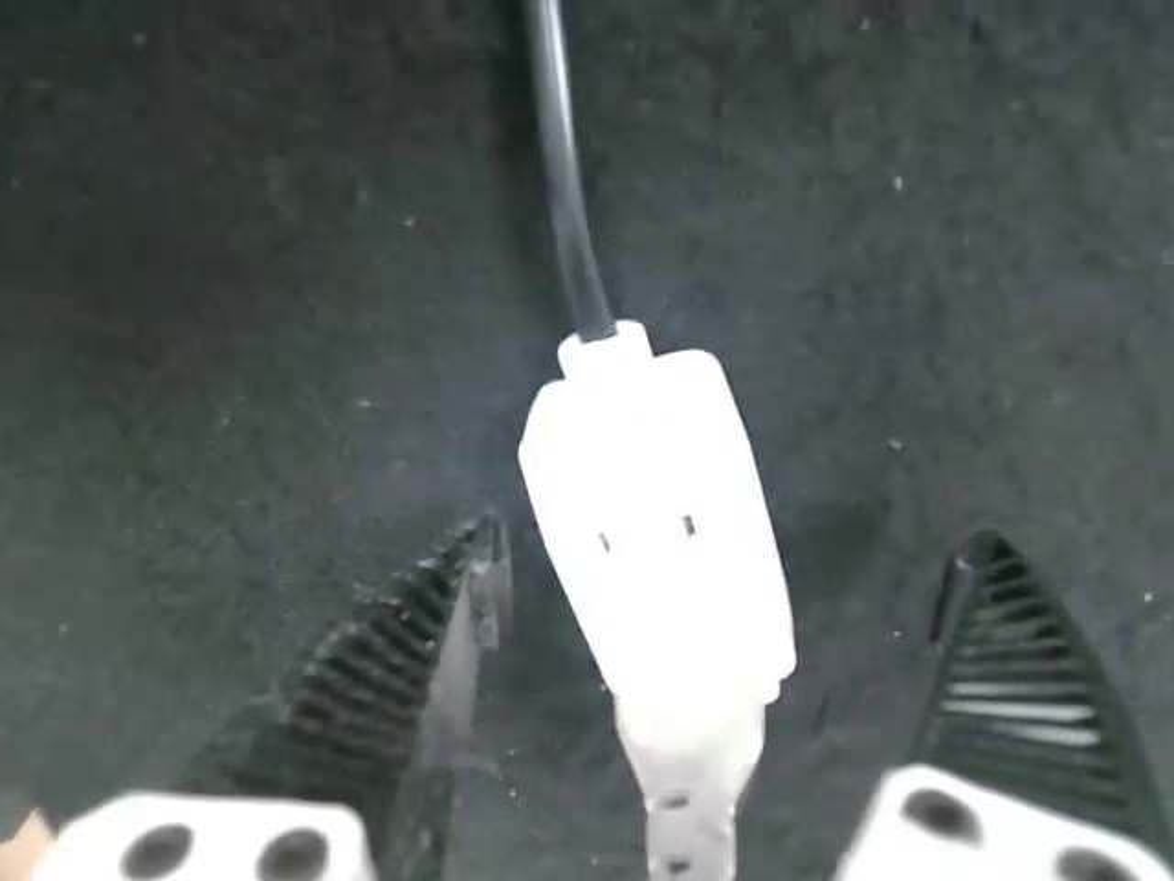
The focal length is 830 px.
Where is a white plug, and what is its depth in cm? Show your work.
Position in the image: (633, 454)
Opposite edges: (582, 629), (781, 564)
Size in the image = √((781 − 582)² + (629 − 564)²) = 209 px
True size ≈ 3.2 cm
Distance from the camera = focal length × true size / size in the image = 830 × 3.2 / 209 = 12.7 cm
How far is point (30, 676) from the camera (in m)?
0.148
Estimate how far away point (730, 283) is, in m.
0.116
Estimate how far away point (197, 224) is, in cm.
11.2
